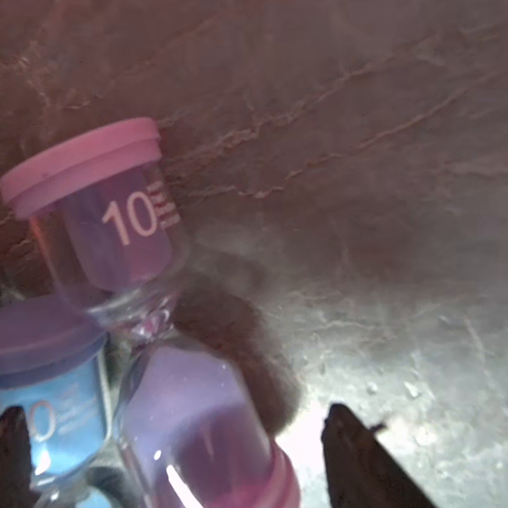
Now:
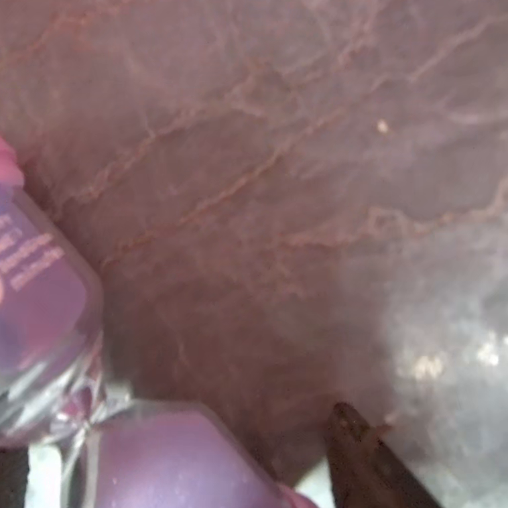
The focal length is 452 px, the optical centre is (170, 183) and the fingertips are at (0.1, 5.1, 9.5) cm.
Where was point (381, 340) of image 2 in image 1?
out of view
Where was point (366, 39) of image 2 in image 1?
out of view
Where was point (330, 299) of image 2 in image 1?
[482, 220]
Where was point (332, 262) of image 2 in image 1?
[488, 189]
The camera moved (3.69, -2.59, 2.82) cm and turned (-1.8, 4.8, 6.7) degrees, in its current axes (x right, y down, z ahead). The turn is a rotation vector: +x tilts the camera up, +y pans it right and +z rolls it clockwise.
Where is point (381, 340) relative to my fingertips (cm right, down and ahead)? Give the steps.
Same point in image 1: out of view, so can't triangulate
Depth by eye ≈ 9.2 cm
Right of the camera ≈ 4.3 cm
Down from the camera ≈ 3.0 cm
Offset = (right, down, depth) − fingertips = (4.3, 3.0, 9.2) − (0.1, 5.1, 9.5) = (4.2, -2.1, -0.3) cm
Between the fingers? no
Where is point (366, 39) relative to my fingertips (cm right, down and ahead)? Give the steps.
Same point in image 1: out of view, so can't triangulate
Depth by eye ≈ 8.4 cm
Right of the camera ≈ 3.7 cm
Down from the camera ≈ -2.5 cm
Offset = (right, down, depth) − fingertips = (3.7, -2.5, 8.4) − (0.1, 5.1, 9.5) = (3.6, -7.6, -1.1) cm
Between the fingers? no
